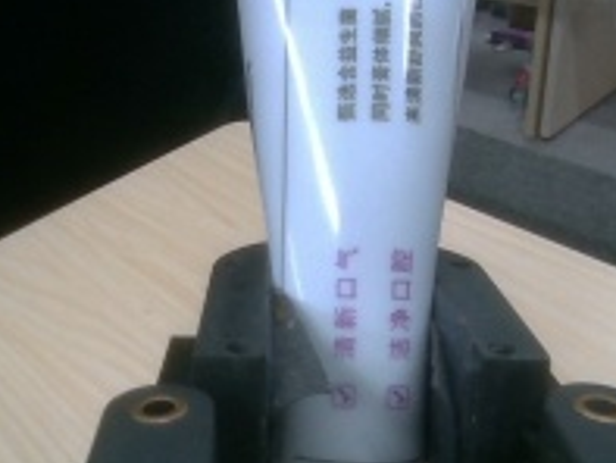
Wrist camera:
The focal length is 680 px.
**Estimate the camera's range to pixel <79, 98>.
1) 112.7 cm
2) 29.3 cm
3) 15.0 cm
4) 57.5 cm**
4

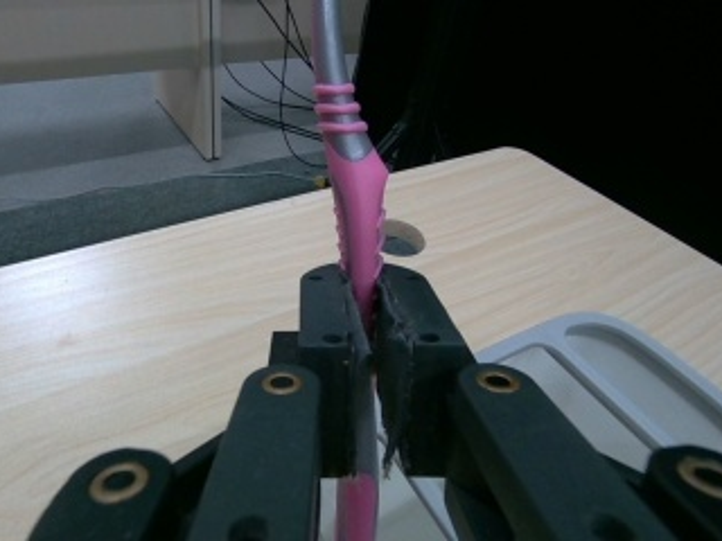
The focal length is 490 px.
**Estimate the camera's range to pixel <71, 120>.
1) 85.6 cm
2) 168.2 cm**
2

